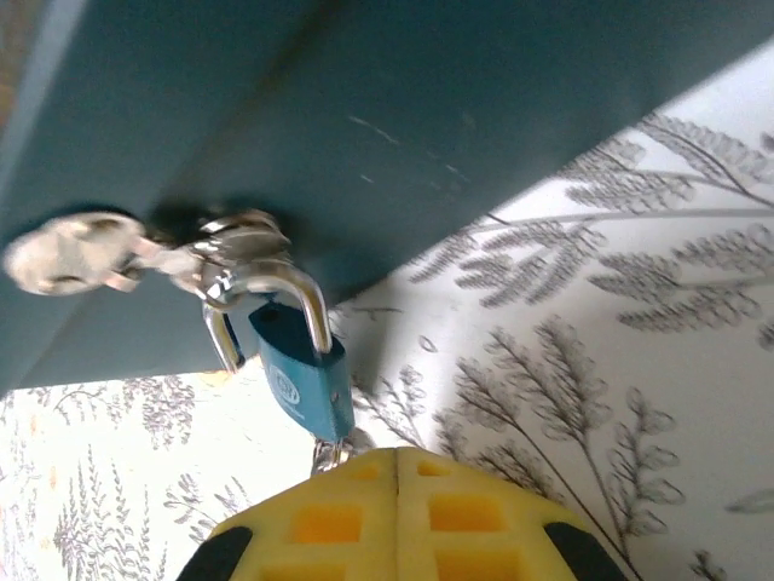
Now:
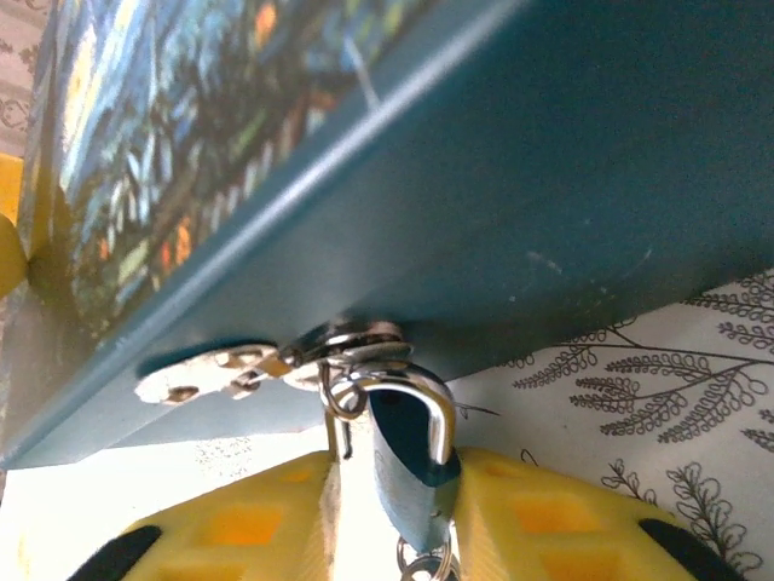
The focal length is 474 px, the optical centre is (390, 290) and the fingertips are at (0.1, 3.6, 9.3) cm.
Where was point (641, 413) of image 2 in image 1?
[513, 282]
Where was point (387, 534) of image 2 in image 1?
[305, 441]
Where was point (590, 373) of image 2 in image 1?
[471, 256]
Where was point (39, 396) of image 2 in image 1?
out of view
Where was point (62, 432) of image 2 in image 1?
out of view
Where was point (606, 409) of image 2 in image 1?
[486, 285]
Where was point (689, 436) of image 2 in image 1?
[551, 294]
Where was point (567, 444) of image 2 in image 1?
[457, 323]
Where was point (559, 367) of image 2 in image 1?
[446, 256]
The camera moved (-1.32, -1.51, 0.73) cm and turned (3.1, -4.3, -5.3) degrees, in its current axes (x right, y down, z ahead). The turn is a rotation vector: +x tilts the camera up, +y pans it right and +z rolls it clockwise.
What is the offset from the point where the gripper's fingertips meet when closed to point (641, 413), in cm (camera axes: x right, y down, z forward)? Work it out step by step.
Same point in image 1: (513, 282)
Lens distortion: small
With the camera's turn undone = (513, 282) rotated by (-3.1, 4.3, 5.3) degrees = (551, 321)
Disparity in y = 321 - 413 = -92 px
Pixels from centre = 321 - 290 = 31 px
Depth = (focal length × move down - pixels from centre × move ahead) / disparity = (474 × (-1.51) - 31 × 0.73) / (-92) = (-715.74 - 22.63) / (-92) = -738.37 / (-92) = 8.0 cm
Right of the camera = (x - centre x) × depth / focal length = (641 - 390) × 8.0 / 474 = 4.2 cm
Down from the camera = (y - centre y) × depth / focal length = (413 - 290) × 8.0 / 474 = 2.1 cm
From the fingertips = (right, down, depth) - fingertips = (4.2, 2.1, 8.0) - (0.1, 3.6, 9.3) = (4.1, -1.5, -1.3) cm
Is that point where the fingertips would close? maybe
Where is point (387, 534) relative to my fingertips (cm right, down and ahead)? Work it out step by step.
Same point in image 1: (305, 441)
Lens distortion: small
With the camera's turn undone = (305, 441) rotated by (-3.1, 4.3, 5.3) degrees = (325, 461)
Disparity in y = 461 - 534 = -73 px
Pixels from centre = 461 - 290 = 171 px
Depth = (focal length × move down - pixels from centre × move ahead) / disparity = (474 × (-1.51) - 171 × 0.73) / (-73) = (-715.74 - 124.83) / (-73) = -840.57 / (-73) = 11.5 cm
Right of the camera = (x - centre x) × depth / focal length = (387 - 390) × 11.5 / 474 = -0.1 cm
Down from the camera = (y - centre y) × depth / focal length = (534 - 290) × 11.5 / 474 = 5.9 cm
From the fingertips = (right, down, depth) - fingertips = (-0.1, 5.9, 11.5) - (0.1, 3.6, 9.3) = (-0.2, 2.3, 2.2) cm
Is that point where the fingertips would close? no
